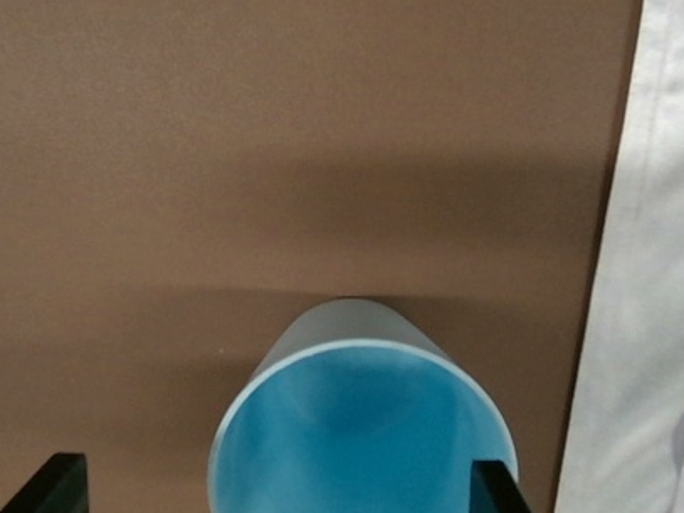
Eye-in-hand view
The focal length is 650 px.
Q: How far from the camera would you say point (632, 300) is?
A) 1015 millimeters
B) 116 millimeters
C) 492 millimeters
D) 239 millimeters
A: D) 239 millimeters
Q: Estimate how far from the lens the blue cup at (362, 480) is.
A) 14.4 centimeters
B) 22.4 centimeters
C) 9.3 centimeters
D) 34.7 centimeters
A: B) 22.4 centimeters
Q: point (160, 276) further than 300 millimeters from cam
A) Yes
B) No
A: B) No
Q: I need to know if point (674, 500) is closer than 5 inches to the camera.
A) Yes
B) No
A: B) No
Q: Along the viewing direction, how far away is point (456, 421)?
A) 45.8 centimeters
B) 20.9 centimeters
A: B) 20.9 centimeters
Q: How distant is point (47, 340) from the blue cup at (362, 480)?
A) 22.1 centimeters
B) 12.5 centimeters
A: B) 12.5 centimeters
